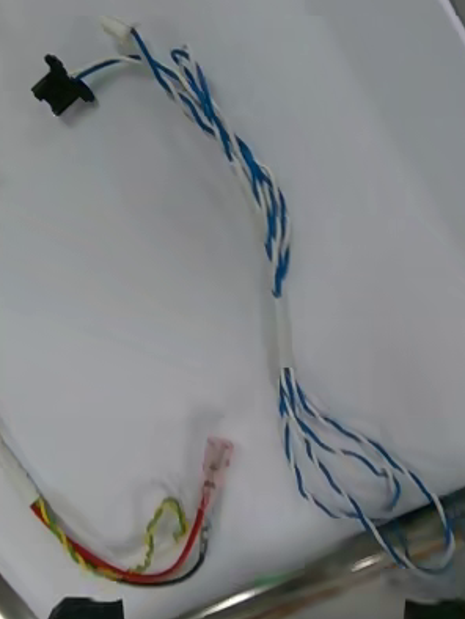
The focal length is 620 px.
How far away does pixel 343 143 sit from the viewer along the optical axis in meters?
0.153

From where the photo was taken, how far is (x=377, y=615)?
0.174 metres

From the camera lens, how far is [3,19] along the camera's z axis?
159 mm

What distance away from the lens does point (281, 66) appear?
15.0 centimetres

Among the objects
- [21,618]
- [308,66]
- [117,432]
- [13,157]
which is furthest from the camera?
[21,618]

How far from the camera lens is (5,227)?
177 mm

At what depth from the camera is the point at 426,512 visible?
179 millimetres

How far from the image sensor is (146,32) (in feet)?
0.503

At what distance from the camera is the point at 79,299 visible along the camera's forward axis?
17.9 cm

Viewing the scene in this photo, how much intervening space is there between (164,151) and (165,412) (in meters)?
0.075

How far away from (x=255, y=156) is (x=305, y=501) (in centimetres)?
10.3

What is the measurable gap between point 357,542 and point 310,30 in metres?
0.145

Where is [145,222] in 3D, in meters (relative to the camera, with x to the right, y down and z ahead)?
(-0.023, -0.023, 0.169)

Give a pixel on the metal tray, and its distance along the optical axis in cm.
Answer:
(376, 569), 18.4 cm

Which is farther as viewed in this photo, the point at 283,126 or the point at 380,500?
the point at 380,500

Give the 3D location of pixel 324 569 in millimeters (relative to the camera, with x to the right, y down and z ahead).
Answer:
(29, 81, 191)

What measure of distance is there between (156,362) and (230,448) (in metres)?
0.034

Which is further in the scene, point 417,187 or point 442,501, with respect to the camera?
point 442,501
